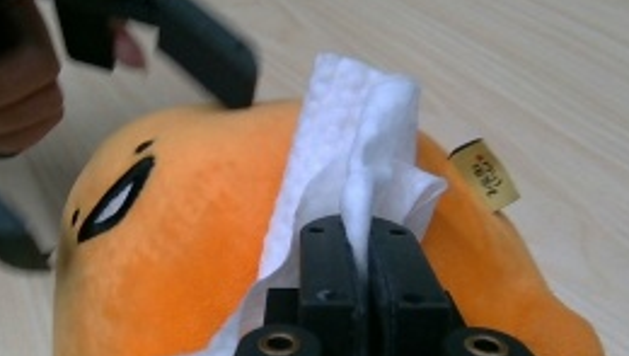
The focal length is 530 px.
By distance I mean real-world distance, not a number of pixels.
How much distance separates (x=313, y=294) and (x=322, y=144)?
0.048 m

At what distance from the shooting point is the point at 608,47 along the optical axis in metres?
0.289

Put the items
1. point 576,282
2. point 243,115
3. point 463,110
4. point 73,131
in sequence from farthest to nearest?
point 73,131 > point 463,110 > point 576,282 > point 243,115

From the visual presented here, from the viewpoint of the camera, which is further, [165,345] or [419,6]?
[419,6]

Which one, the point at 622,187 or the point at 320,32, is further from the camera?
the point at 320,32

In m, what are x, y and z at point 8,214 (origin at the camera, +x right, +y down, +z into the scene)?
(-0.065, 0.008, 0.109)

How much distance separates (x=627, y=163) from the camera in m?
0.231

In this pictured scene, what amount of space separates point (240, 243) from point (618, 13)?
0.294m

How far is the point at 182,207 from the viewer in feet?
0.419

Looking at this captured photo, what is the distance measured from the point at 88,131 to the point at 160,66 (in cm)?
6.4

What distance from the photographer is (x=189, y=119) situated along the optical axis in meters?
0.152

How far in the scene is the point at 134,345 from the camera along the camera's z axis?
11.5 centimetres

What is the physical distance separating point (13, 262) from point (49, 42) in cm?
10.1

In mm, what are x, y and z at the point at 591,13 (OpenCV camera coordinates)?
(158, -94, 313)

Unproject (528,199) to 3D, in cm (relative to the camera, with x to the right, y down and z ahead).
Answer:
(9.0, 1.0, 22.4)

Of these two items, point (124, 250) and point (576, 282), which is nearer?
point (124, 250)

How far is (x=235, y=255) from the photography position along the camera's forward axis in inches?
4.27

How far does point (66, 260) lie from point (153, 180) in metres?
0.035

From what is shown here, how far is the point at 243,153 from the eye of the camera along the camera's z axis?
0.402ft

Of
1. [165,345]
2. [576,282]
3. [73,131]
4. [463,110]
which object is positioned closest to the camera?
[165,345]

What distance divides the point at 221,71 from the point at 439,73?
6.51 inches

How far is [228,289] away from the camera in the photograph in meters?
0.106

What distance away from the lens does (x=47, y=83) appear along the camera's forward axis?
0.620 feet
